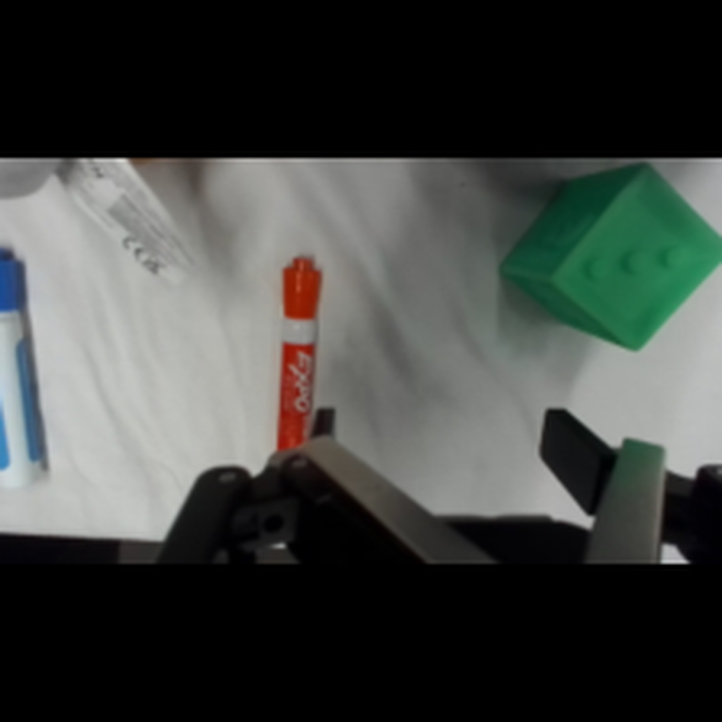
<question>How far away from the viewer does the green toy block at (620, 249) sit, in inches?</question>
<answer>6.1 in</answer>
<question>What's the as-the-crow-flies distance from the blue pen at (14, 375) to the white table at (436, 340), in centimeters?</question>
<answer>21.9 cm</answer>
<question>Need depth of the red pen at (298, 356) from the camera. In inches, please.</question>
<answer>7.8 in</answer>
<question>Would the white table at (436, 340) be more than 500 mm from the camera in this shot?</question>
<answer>no</answer>
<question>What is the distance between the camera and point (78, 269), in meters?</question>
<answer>0.190 m</answer>
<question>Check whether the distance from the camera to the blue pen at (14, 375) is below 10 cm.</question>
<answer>no</answer>
